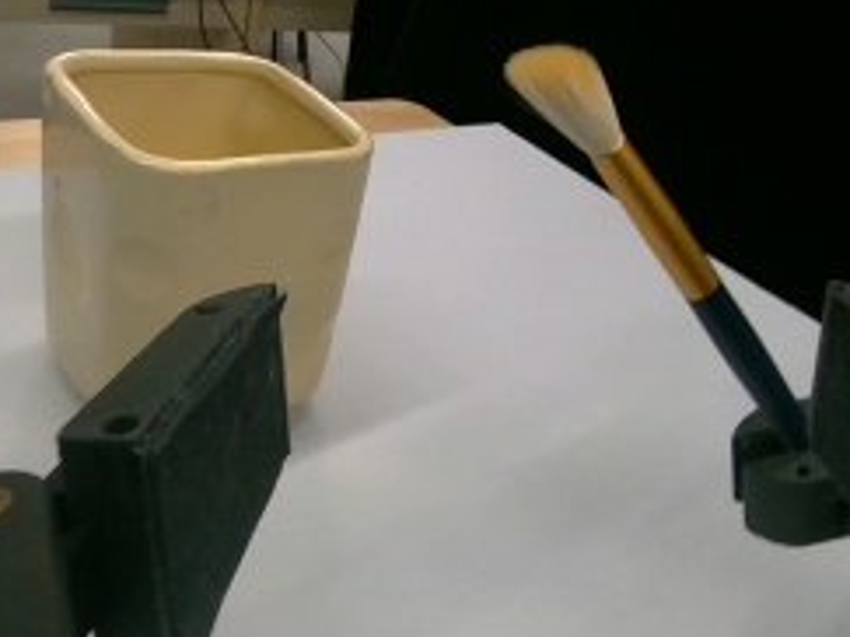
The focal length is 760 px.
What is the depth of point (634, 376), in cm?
36.7
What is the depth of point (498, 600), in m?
0.241
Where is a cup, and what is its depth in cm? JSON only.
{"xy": [208, 127], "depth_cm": 27.6}
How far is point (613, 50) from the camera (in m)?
1.384
